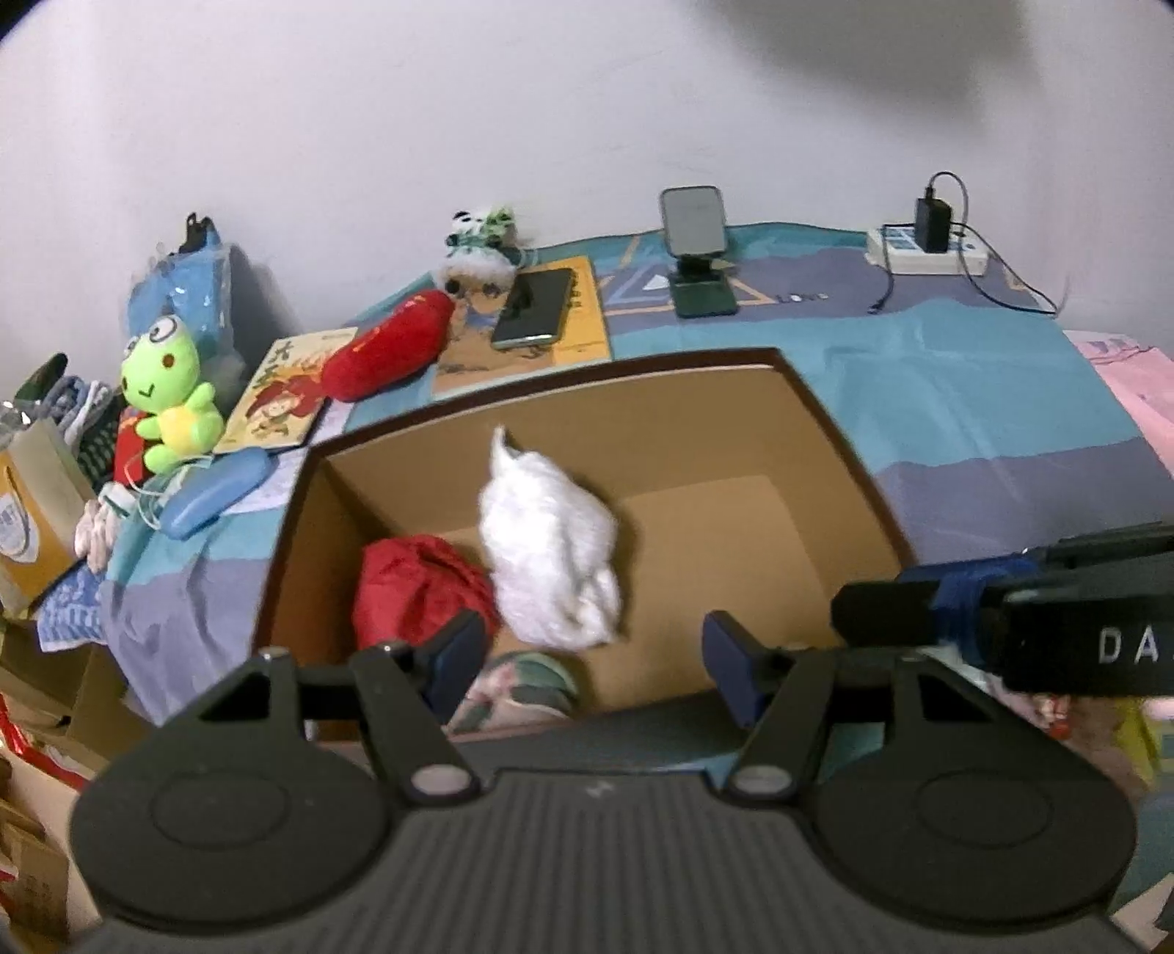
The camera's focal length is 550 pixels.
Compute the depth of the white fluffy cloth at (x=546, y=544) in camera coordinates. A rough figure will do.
11 inches
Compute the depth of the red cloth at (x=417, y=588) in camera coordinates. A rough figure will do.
12 inches
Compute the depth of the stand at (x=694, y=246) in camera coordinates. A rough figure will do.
21 inches
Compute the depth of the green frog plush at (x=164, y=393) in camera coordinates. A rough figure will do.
19 inches
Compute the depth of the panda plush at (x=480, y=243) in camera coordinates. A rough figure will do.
23 inches
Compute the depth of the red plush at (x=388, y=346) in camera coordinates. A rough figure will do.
21 inches
